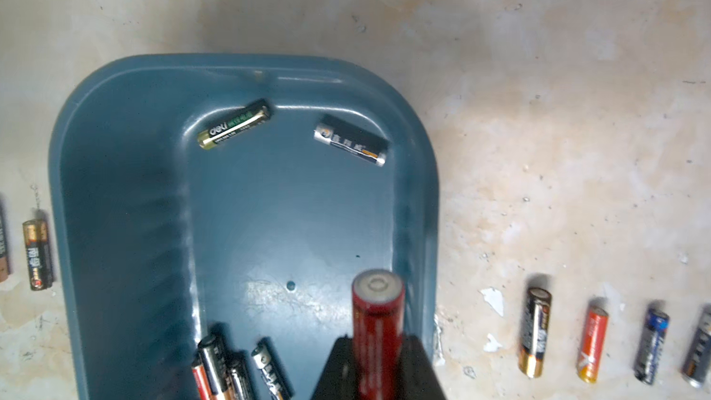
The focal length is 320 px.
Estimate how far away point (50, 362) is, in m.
0.23
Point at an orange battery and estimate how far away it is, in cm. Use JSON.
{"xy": [596, 320], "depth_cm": 19.1}
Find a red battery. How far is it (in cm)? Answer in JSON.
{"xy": [377, 288], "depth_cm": 7.8}
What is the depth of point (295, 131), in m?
0.19
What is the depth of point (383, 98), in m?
0.12
